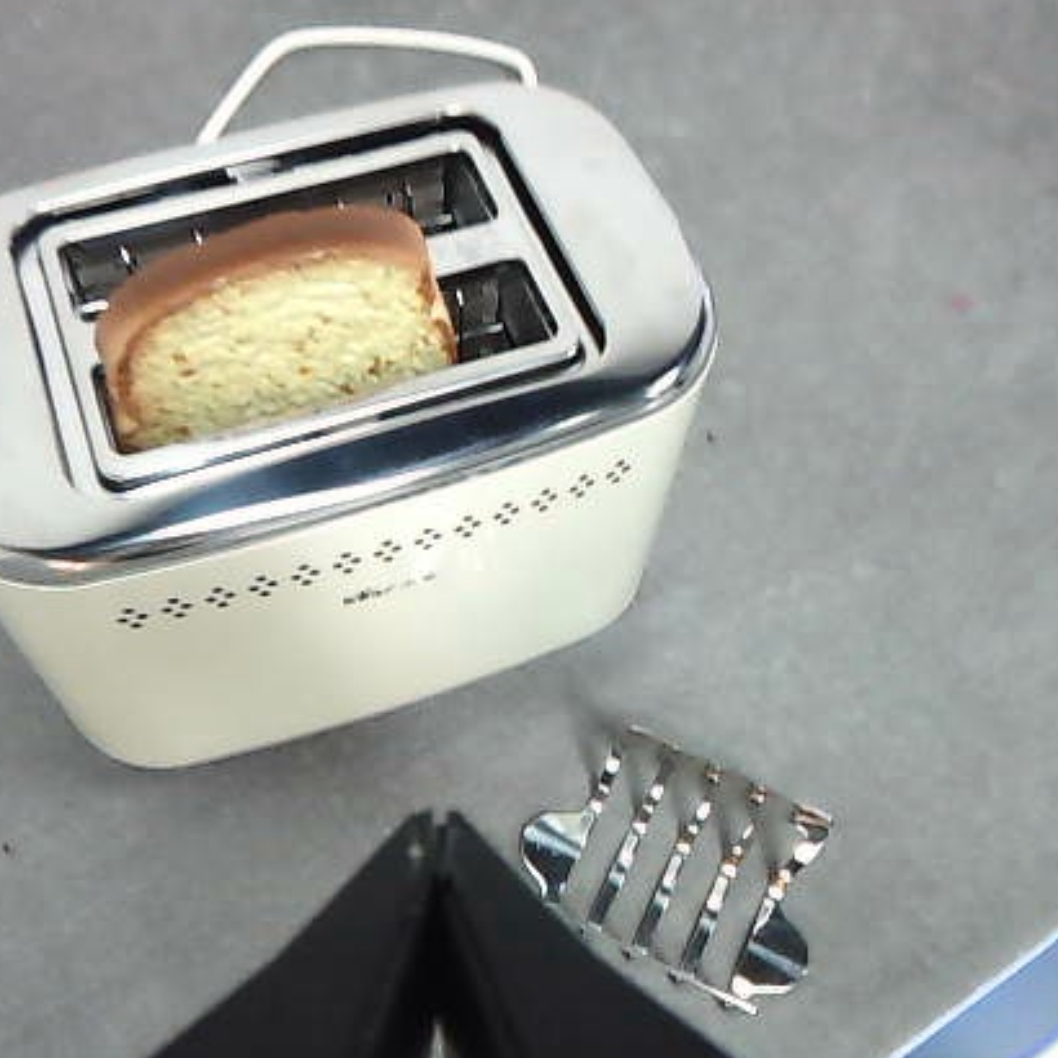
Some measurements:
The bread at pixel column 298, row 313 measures 0.052 meters across.
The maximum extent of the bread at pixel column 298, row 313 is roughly 0.098 meters.
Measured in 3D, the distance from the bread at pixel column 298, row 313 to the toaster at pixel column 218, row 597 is 0.086 meters.
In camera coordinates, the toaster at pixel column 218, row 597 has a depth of 0.348 meters.
